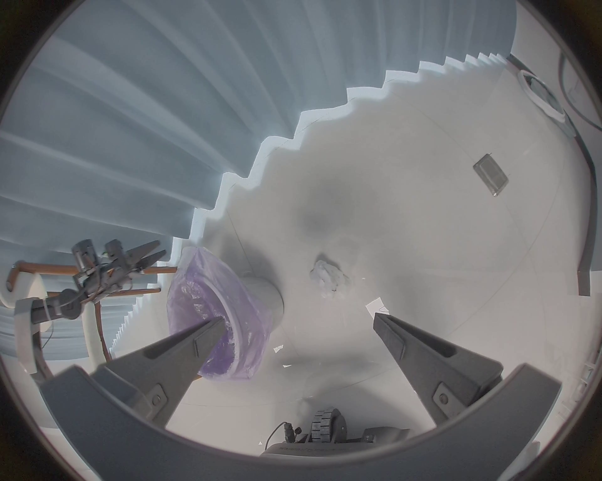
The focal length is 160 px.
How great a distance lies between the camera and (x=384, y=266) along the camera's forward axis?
0.384m

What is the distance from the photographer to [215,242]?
59.1 cm

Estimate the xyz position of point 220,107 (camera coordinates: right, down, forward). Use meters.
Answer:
(-0.221, -0.370, 0.344)

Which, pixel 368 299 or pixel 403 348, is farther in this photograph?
pixel 368 299

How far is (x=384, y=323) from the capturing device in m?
0.086

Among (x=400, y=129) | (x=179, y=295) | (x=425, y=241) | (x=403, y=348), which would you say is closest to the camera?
(x=403, y=348)

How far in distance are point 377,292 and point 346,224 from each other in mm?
198

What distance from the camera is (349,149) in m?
0.461

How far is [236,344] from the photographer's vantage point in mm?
221

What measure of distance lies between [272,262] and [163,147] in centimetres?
47.7

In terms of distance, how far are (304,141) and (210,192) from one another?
387 millimetres

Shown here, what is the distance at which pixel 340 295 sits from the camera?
377 mm

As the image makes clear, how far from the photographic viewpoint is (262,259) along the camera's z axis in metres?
0.507

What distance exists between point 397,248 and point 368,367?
33.2 cm

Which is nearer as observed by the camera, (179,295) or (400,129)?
(179,295)

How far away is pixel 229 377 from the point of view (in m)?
0.218

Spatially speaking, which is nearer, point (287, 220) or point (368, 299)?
point (368, 299)

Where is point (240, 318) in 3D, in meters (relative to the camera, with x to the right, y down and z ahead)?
(-0.098, 0.130, 0.244)

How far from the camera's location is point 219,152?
1.285 feet

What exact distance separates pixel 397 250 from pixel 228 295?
1.309 feet

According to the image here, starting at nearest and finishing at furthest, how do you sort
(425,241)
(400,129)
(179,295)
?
(179,295), (425,241), (400,129)

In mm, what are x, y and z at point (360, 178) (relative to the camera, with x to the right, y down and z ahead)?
(175, -181, 438)

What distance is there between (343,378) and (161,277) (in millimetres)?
961
